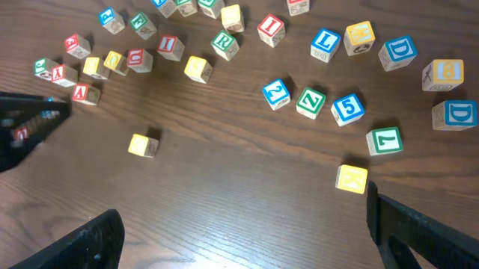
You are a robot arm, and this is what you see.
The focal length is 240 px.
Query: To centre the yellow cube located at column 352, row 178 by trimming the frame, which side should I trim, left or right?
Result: left
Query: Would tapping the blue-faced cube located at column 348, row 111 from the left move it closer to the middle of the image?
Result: no
